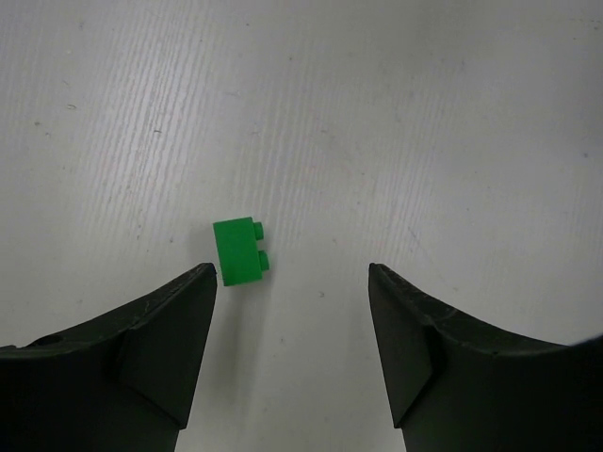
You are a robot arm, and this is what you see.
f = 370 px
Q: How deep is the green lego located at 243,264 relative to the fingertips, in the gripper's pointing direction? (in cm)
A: 1.8 centimeters.
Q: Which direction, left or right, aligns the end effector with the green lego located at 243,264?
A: Left.
